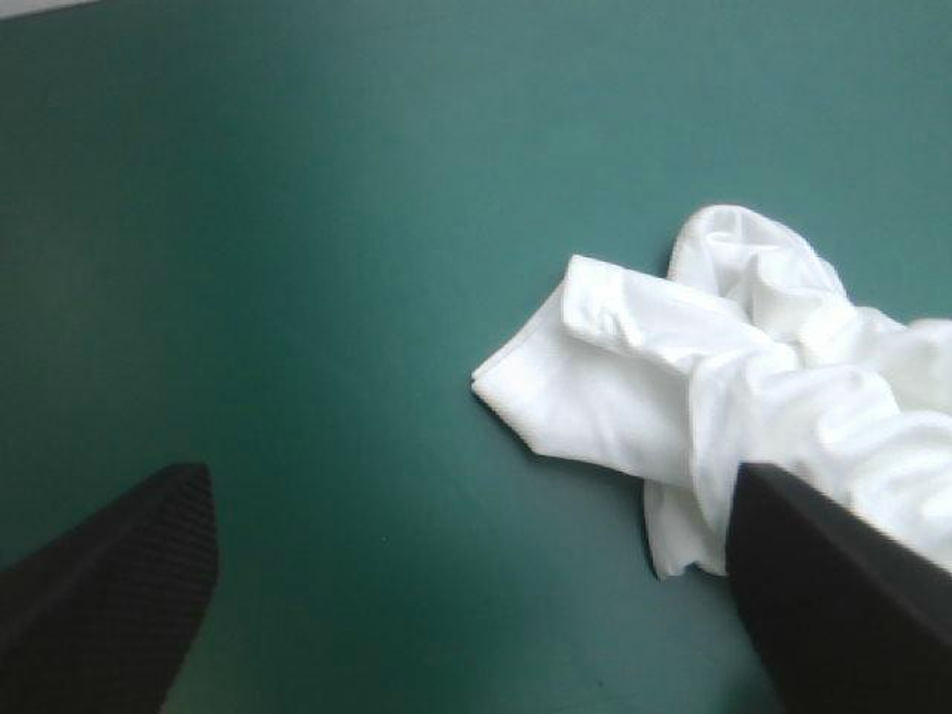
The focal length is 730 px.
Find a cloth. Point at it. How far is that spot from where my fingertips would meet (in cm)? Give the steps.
Where the fingertips would meet: pixel (479, 513), depth ≈ 12.0 cm
Cloth: pixel (768, 330), depth ≈ 32.7 cm
Forward = object depth − fingertip depth = 32.7 − 12.0 = 20.7 cm
Right of the fingertips ≈ 13.0 cm
Down from the fingertips ≈ -2.7 cm
Straight-line distance = √(forward² + right² + down²) = √(20.7² + 13.0² + (-2.7)²) = 24.6 cm
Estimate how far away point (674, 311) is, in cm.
30.9
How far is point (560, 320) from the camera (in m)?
0.32
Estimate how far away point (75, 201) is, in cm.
34.4
